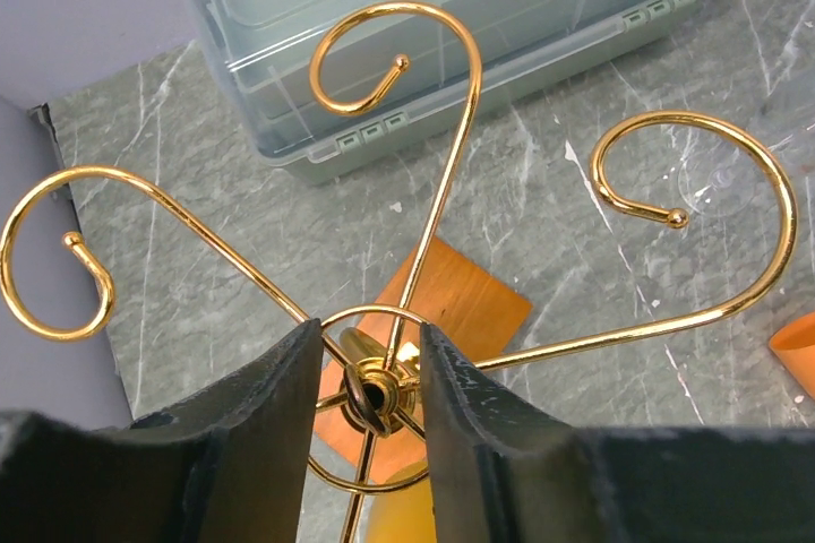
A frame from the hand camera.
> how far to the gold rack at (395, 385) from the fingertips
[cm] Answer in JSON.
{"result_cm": 1.8}
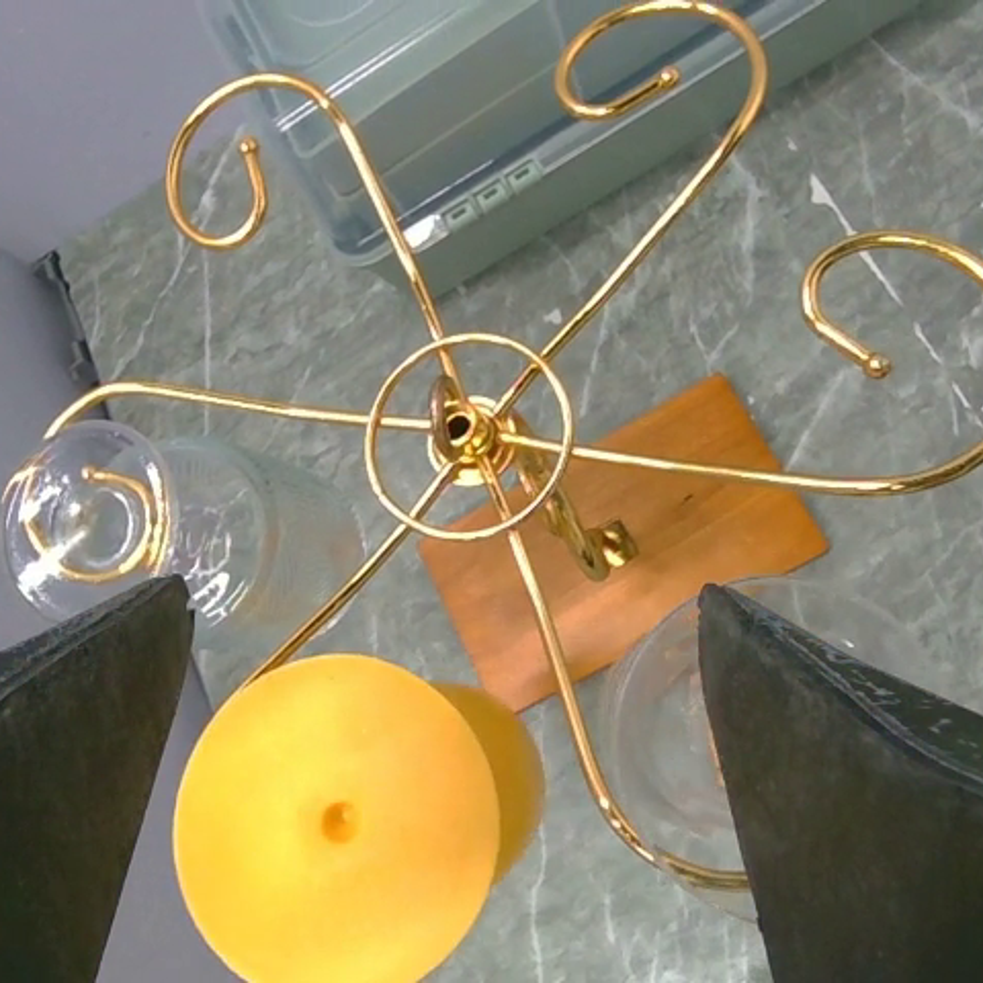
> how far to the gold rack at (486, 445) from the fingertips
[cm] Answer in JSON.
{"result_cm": 8.8}
